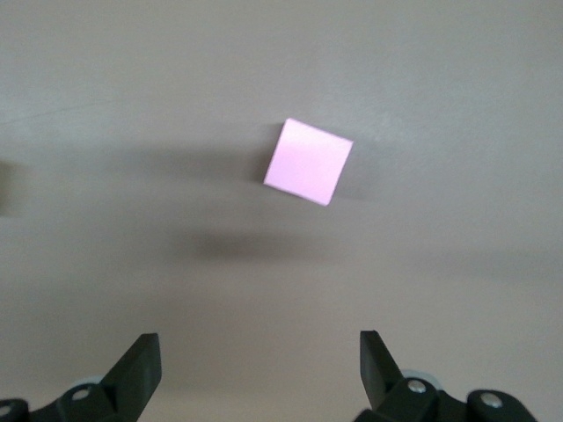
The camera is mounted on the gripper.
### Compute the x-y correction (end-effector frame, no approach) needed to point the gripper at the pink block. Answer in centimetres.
Right by 3.5 cm / up by 9.1 cm

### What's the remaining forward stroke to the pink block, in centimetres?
~14.8 cm

